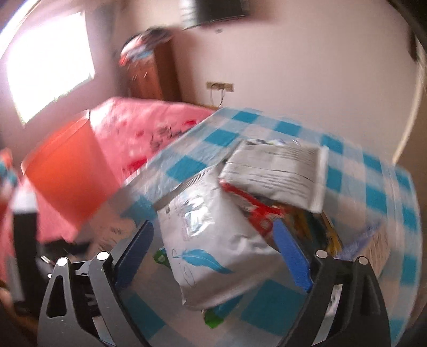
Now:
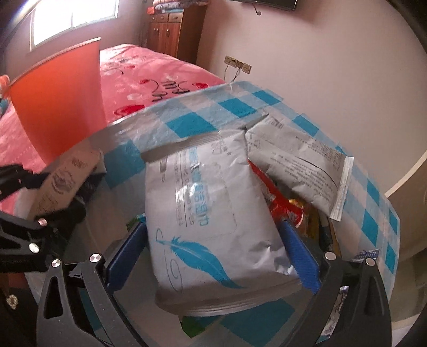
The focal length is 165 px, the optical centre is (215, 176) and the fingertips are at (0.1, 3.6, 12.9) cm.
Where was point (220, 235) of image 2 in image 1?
[209, 238]
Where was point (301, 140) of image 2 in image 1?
[271, 153]
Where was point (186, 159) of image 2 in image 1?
[181, 199]
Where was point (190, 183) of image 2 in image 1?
[186, 213]
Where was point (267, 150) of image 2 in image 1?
[244, 173]
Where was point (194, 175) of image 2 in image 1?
[188, 207]
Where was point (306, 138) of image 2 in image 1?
[275, 149]
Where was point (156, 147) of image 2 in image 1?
[162, 197]
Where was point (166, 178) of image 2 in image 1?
[171, 216]
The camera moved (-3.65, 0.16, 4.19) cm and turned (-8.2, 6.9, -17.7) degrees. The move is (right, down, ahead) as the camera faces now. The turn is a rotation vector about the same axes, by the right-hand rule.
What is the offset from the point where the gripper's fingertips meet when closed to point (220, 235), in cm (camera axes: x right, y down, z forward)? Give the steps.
In image 1: (209, 238)
Lens distortion: small
With the camera's turn undone = (209, 238) rotated by (8.2, -6.9, 17.7) degrees = (175, 206)
Parallax in x = 175 - 220 = -45 px
Pixels from centre = 175 - 215 = -40 px
Depth = (focal length * move right - pixels from centre * move ahead) / parallax = (165 * (-3.65) - (-40) * 4.19) / (-45) = (-602.25 - (-167.6)) / (-45) = -434.65 / (-45) = 9.7 cm
Right of the camera: about 0.3 cm
Down from the camera: about 3.6 cm
From the fingertips = (right, down, depth) - fingertips = (0.3, 3.6, 9.7) - (0.1, 3.6, 12.9) = (0.2, 0.0, -3.2) cm
Is that point where the fingertips would close? maybe
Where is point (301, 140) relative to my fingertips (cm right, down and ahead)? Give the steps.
In image 1: (271, 153)
Lens distortion: too large to triangulate
Depth: about 16.1 cm
Right of the camera: about 9.5 cm
Down from the camera: about -4.1 cm
From the fingertips = (right, down, depth) - fingertips = (9.5, -4.1, 16.1) - (0.1, 3.6, 12.9) = (9.4, -7.7, 3.2) cm
Is that point where the fingertips would close? no
